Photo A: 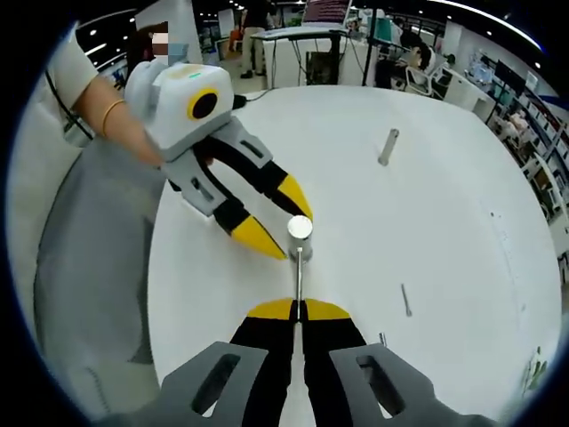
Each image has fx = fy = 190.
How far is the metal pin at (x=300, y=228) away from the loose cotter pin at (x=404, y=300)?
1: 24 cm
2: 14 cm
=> 2
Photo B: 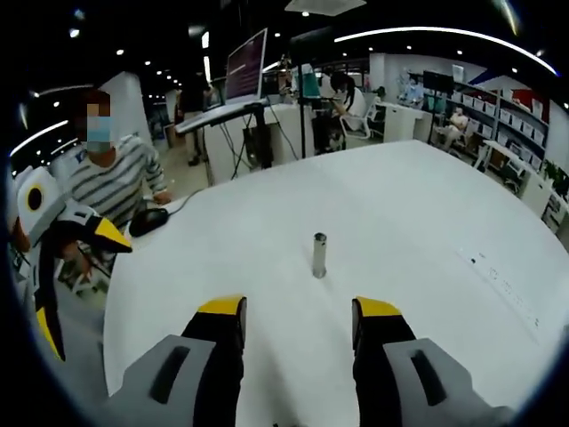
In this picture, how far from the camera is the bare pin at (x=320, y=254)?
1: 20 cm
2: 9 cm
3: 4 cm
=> 1
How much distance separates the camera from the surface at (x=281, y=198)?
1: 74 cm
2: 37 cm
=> 2
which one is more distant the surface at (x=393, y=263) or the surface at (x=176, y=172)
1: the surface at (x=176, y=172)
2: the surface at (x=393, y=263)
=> 1
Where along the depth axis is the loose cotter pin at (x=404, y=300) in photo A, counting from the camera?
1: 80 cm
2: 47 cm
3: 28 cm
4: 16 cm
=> 4
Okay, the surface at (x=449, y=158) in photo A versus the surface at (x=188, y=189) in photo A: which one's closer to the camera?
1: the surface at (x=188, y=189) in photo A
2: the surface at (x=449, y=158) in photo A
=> 1
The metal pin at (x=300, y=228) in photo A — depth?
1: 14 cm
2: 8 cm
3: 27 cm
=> 1
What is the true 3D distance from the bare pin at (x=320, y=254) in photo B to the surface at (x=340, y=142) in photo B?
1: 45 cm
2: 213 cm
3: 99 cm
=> 2
